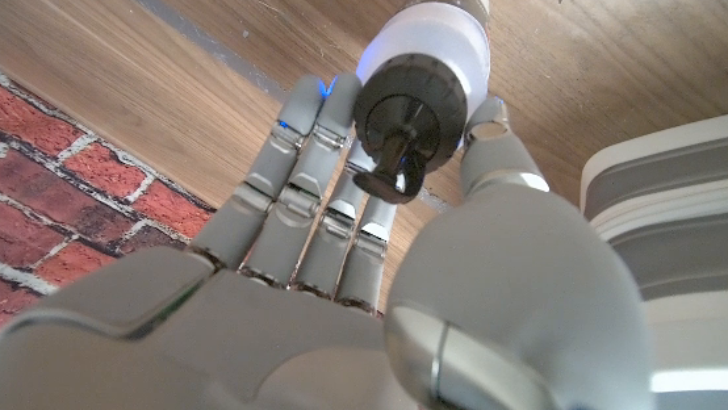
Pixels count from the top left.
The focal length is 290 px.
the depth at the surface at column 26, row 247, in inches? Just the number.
13.3
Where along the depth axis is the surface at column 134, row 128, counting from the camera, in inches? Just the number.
16.1
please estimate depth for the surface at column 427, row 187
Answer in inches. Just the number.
13.4
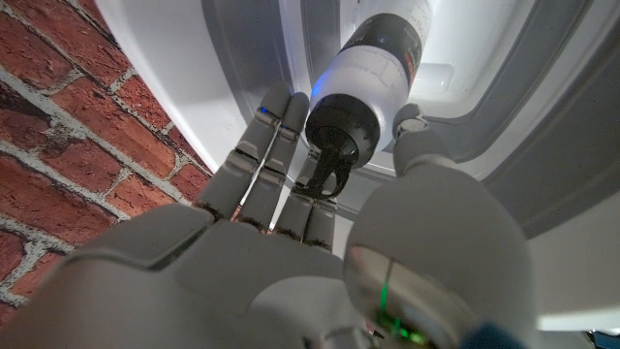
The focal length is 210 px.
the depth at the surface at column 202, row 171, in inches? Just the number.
17.7
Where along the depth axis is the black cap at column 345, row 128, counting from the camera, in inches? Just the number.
4.2
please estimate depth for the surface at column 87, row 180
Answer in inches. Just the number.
13.3
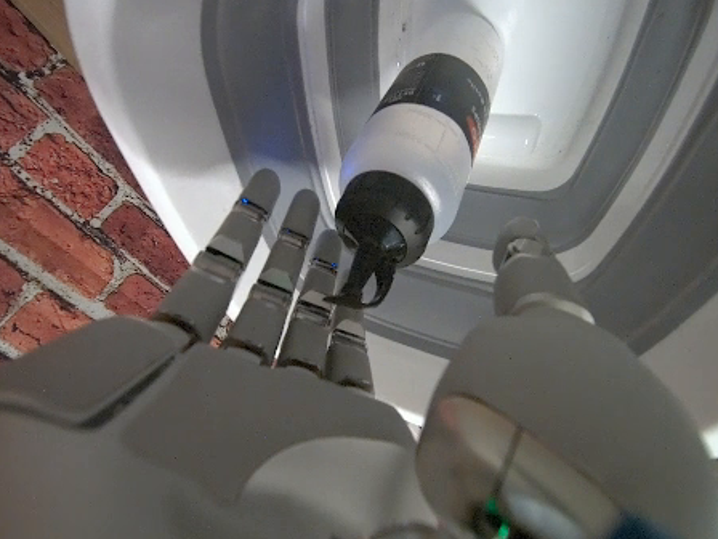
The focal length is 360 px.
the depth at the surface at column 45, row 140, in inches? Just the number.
15.2
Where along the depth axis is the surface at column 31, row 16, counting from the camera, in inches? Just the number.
15.1
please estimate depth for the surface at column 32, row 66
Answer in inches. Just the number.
15.2
